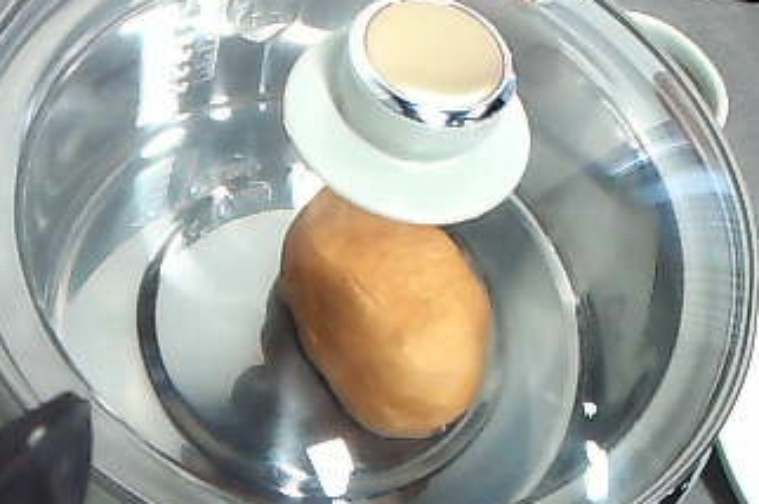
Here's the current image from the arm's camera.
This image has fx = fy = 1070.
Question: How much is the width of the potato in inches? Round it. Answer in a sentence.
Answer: The estimated width of the potato is 3 inches.

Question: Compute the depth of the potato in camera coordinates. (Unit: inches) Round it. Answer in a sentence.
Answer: Relative to the camera, the potato sits at a depth of 14 inches.

